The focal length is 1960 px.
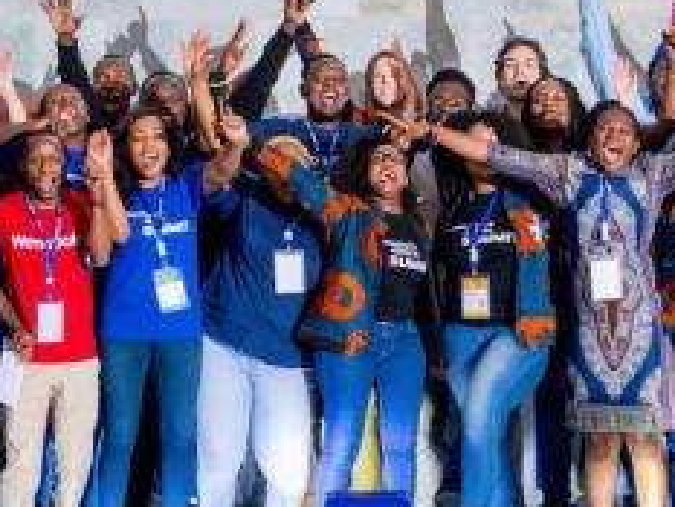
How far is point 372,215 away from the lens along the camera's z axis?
548cm

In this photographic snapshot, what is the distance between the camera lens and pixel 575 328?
17.5 feet

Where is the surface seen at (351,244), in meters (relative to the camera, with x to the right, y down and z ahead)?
(0.04, -0.02, 5.46)

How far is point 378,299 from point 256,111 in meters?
1.11

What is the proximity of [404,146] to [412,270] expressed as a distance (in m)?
0.35

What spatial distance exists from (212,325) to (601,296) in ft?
3.68

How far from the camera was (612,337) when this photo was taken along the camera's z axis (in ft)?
17.1

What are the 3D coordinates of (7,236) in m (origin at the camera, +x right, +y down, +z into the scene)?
(-0.89, -0.05, 5.24)

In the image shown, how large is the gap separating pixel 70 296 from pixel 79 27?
1818 mm

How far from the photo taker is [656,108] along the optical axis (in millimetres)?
6707

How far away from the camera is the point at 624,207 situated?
5233 mm

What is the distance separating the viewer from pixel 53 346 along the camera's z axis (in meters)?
5.21

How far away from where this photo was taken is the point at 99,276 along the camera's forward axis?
5457mm

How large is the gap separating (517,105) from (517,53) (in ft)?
0.53

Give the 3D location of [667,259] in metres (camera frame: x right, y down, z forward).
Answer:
(0.90, 0.02, 5.36)

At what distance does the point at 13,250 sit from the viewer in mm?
5236

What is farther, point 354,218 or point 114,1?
point 114,1

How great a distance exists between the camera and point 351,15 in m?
7.01

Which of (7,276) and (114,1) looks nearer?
(7,276)

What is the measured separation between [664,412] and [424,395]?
881mm
